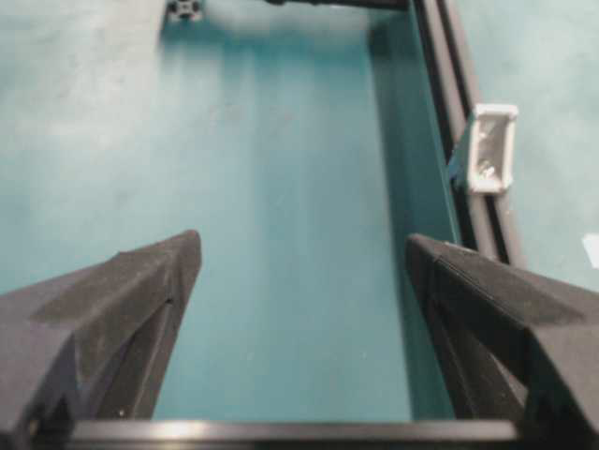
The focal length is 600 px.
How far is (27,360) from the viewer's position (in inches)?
3.50

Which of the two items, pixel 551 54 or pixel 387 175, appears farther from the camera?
pixel 551 54

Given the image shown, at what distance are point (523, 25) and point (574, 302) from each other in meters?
0.352

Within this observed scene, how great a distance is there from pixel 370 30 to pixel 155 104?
15.1cm

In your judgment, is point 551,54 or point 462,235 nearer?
point 462,235

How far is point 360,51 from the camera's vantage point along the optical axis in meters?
0.378

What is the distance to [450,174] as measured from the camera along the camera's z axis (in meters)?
0.290

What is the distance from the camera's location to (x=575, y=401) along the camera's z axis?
0.289 ft

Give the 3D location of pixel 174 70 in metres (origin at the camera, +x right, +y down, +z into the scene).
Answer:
(-0.069, -0.090, 0.358)

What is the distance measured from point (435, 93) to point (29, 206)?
219mm

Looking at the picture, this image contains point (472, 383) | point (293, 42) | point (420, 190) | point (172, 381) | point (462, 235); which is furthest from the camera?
point (293, 42)

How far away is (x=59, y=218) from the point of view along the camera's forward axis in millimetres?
290

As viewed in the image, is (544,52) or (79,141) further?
(544,52)

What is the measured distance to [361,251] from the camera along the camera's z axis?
0.288 m

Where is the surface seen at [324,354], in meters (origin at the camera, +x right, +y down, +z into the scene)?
(0.015, 0.057, 0.256)

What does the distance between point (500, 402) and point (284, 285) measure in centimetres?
15.8

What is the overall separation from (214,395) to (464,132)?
6.33 inches

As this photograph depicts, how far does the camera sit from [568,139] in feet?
1.124

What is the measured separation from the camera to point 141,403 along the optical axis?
125 millimetres

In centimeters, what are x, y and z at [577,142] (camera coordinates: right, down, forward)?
(16.6, -4.6, 34.2)

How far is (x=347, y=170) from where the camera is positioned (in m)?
0.319

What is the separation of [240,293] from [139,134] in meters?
0.114

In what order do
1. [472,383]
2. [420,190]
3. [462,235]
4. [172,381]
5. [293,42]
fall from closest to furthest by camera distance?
1. [472,383]
2. [172,381]
3. [462,235]
4. [420,190]
5. [293,42]
